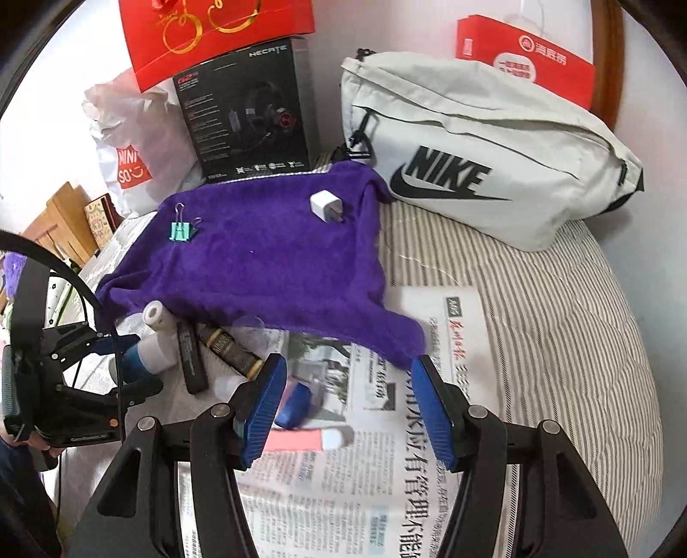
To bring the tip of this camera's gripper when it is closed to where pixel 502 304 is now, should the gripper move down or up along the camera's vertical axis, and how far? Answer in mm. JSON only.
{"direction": "up", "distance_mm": 24}

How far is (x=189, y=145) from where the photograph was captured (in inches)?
14.12

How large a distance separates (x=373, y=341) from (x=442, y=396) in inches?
4.77

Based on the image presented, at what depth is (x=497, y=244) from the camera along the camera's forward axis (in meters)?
0.278

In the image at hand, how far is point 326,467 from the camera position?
153 millimetres

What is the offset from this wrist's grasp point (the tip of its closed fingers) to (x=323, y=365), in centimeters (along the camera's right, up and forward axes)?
(-2.1, -2.2, 7.6)

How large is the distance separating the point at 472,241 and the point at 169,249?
40.0 centimetres

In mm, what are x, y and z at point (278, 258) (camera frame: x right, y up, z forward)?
(-77, 36, 276)

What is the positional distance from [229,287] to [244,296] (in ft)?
0.215

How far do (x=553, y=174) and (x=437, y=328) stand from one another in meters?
0.197

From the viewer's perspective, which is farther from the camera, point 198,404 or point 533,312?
point 533,312

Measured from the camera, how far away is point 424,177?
0.268 meters

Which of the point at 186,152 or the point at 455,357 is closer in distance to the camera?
the point at 455,357

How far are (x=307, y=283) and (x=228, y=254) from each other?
116mm

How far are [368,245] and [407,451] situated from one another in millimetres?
173

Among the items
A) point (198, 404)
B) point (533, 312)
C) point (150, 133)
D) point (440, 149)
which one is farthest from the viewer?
point (150, 133)

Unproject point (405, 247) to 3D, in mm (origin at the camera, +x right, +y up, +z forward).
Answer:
(61, 48, 280)

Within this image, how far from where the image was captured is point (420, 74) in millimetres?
218

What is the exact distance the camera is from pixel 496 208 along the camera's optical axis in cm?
24.4

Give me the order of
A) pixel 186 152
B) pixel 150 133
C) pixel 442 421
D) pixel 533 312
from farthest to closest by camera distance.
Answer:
1. pixel 186 152
2. pixel 150 133
3. pixel 533 312
4. pixel 442 421

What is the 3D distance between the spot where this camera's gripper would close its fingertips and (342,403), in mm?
73

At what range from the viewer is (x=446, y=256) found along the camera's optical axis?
0.882ft

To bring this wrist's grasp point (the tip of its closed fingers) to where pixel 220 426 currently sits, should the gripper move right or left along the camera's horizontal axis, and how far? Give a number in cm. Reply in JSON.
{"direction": "left", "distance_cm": 3.9}

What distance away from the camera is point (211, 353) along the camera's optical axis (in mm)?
216

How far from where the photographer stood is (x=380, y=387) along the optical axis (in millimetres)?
190

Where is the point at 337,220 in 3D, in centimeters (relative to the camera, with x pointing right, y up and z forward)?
(-1.4, 8.4, 30.3)

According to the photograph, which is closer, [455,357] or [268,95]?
[455,357]
